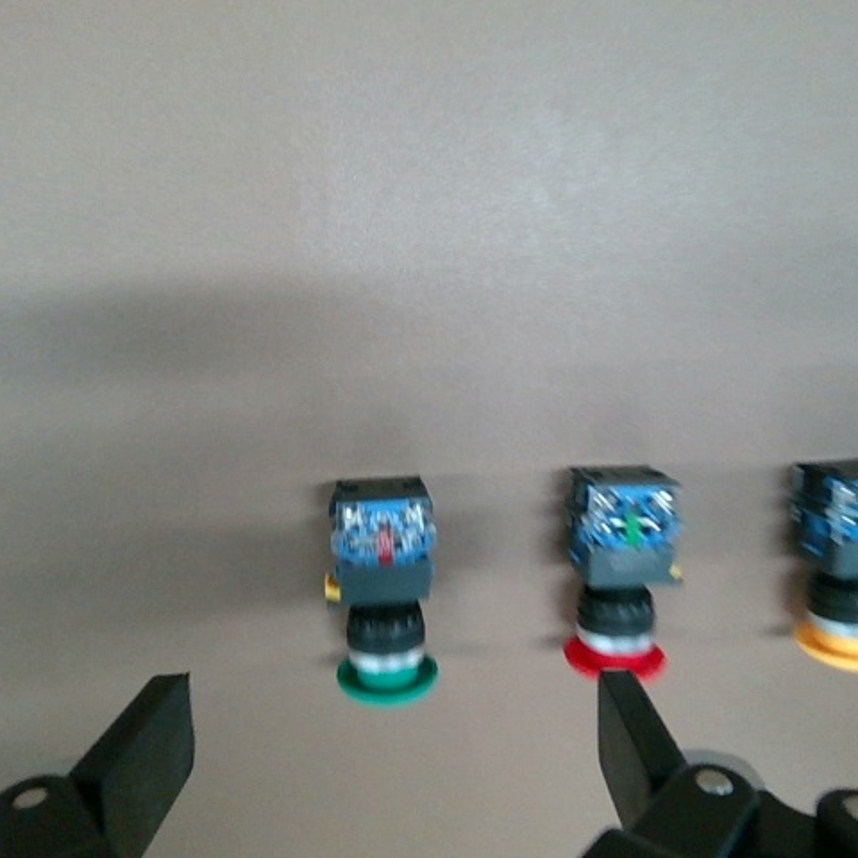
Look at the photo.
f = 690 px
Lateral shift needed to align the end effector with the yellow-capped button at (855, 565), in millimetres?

For the fingers to line up with the yellow-capped button at (855, 565), the hand should shift 168 millimetres to the right.

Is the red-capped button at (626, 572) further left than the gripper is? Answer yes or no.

no

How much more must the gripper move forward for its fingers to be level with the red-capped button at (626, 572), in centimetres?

Ignoring sideways offset, the red-capped button at (626, 572) is ahead of the fingertips along the gripper's pointing direction by 8.7 centimetres.

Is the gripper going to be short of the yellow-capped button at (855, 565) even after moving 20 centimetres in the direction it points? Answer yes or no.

no

